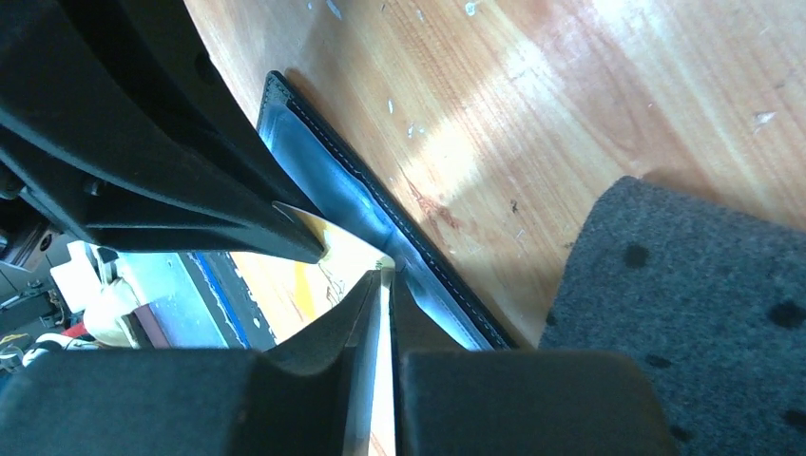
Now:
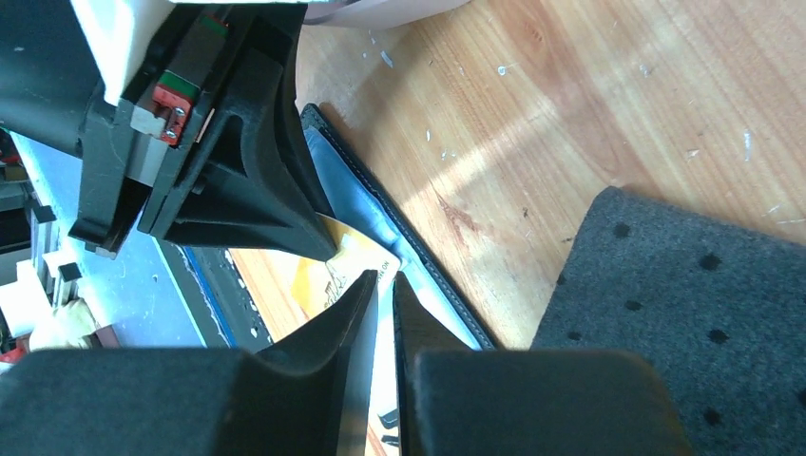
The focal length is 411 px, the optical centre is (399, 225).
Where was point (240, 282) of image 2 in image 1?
[237, 272]
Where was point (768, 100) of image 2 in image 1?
out of view
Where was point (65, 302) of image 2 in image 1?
[110, 281]
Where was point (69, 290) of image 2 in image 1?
[111, 270]
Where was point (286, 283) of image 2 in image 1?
[276, 276]
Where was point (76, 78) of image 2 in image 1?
out of view
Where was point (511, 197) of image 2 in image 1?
[495, 185]
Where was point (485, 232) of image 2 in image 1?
[467, 230]
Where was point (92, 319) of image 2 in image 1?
[134, 297]
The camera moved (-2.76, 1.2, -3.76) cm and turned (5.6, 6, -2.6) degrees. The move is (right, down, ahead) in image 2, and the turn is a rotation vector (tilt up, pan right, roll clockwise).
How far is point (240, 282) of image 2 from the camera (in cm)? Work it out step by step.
Match in image 1: (237, 272)
Lens distortion: small
Without the rotation = (237, 272) rotated by (-5.6, -6, 2.6) degrees = (179, 308)
Shift in x = 179 - 240 = -61 px
Pixels from centre = 179 - 399 = -220 px
Depth = (focal length · move right - pixels from centre · move ahead) / shift = (411 · (-2.76) - (-220) · (-3.76)) / (-61) = (-1134.36 - 827.2) / (-61) = -1961.56 / (-61) = 32.2 cm
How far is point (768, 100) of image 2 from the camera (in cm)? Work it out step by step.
Match in image 1: out of view, so can't triangulate
Depth by eye ≈ 10.4 cm
